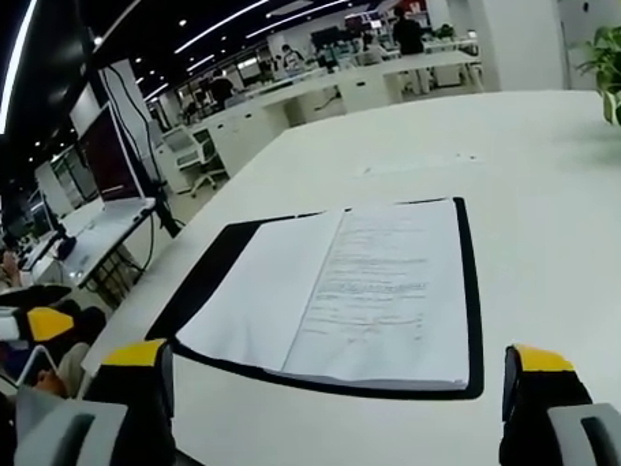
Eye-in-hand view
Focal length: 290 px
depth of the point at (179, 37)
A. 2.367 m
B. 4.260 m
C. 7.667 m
B.
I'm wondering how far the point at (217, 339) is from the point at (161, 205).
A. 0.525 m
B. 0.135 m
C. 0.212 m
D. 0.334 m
A.
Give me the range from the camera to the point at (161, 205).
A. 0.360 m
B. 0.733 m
B.
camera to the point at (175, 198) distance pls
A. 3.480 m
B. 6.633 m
A.
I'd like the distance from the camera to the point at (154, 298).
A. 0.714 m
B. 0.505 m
B.
